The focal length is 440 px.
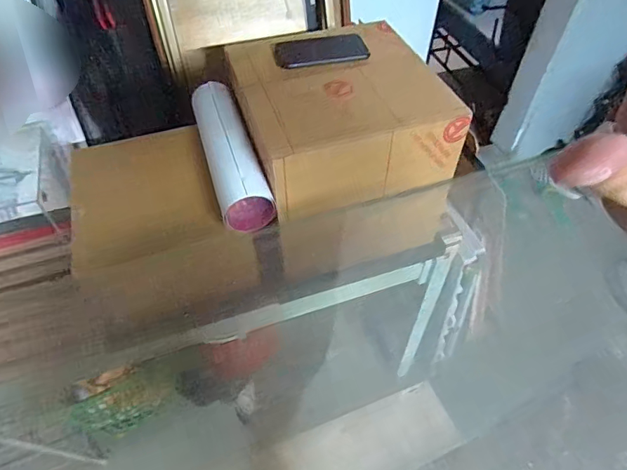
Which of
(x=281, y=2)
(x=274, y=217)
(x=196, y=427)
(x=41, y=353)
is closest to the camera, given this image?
(x=274, y=217)

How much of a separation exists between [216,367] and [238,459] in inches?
10.93

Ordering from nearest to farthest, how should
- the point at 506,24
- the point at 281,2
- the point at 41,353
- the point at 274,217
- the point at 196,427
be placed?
1. the point at 274,217
2. the point at 281,2
3. the point at 41,353
4. the point at 196,427
5. the point at 506,24

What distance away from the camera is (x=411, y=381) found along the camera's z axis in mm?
1450

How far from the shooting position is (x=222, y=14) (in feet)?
3.101

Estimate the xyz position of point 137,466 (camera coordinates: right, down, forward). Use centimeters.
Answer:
(-51.2, 67.8, 129.8)

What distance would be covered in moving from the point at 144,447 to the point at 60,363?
34.9 cm

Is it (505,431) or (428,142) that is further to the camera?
(505,431)

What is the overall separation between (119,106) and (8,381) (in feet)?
2.678

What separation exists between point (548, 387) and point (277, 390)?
854 millimetres

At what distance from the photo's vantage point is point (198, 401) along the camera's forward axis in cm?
134.7

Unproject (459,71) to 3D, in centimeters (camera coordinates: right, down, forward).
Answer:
(80.0, -89.4, 243.4)

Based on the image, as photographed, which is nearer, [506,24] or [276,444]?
[276,444]

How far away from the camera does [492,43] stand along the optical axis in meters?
2.147

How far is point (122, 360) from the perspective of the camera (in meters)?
1.257

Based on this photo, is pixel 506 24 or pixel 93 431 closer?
pixel 93 431

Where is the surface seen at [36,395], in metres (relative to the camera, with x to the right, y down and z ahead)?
(-0.748, 0.434, 1.201)

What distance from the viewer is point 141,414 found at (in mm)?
1281

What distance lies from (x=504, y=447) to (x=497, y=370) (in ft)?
0.786

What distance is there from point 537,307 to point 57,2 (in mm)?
1453

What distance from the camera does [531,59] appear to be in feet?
6.191

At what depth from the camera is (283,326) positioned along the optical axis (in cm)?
145.3

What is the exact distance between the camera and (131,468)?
1296mm
